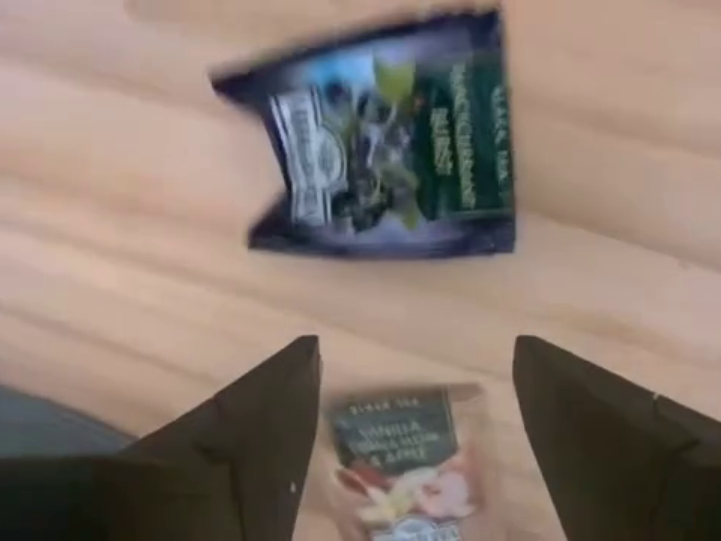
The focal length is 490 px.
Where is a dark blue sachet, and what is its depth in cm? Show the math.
Pixel: (388, 139)
Edges: (274, 148), (507, 130)
Size in the image = √((507 − 274)² + (148 − 130)²) = 234 px
Actual size ≈ 6.1 cm
Distance from the camera = focal length × actual size / size in the image = 490 × 6.1 / 234 = 12.8 cm
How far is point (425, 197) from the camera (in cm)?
13.1
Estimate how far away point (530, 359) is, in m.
0.097
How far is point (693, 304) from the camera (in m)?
0.141
